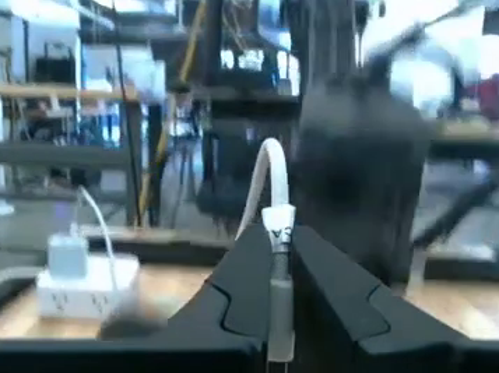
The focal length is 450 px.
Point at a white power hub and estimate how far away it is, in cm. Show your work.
Pixel: (74, 298)
Edge pixels: (36, 283), (135, 288)
Apparent size = √((135 - 36)² + (288 - 283)²) = 99 px
Actual size ≈ 10.8 cm
Depth = focal length · actual size / apparent size = 450 · 10.8 / 99 = 49.1 cm
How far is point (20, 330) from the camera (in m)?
0.475
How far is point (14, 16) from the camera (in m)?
4.179
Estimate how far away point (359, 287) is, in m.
0.073
